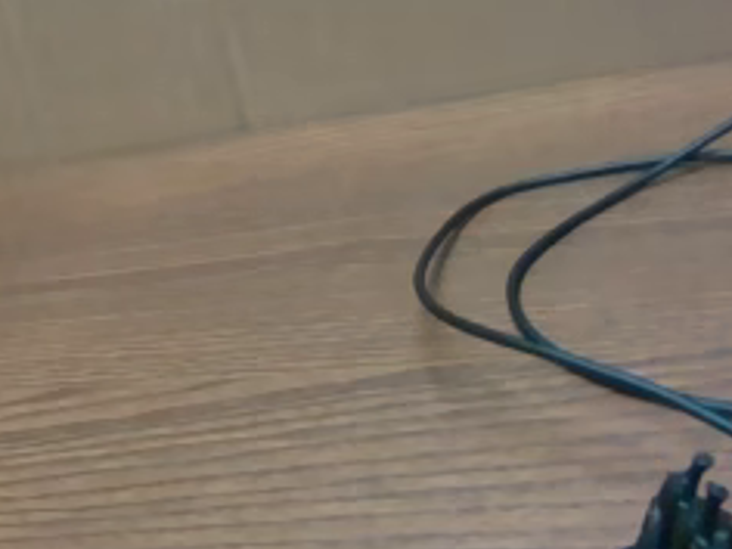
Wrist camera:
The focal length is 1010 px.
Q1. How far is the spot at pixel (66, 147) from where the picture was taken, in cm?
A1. 67.1

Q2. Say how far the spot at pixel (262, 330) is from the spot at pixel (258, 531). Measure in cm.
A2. 11.9

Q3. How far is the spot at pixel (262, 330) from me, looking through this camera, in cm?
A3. 45.8

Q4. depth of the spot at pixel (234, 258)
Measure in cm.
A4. 51.7

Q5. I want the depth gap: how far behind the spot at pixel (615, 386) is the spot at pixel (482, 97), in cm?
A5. 22.9

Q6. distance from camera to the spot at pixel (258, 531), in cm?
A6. 35.8

